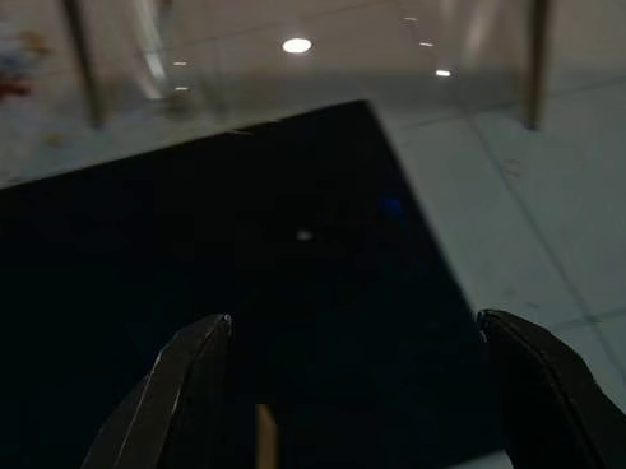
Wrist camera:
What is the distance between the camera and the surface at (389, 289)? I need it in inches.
36.2 in
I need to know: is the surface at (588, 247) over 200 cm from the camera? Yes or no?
no
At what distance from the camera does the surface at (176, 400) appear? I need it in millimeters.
77 mm
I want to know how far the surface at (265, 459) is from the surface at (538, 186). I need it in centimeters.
72.6 cm
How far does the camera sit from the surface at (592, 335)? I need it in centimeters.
84.3 cm
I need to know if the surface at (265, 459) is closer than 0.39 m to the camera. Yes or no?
no
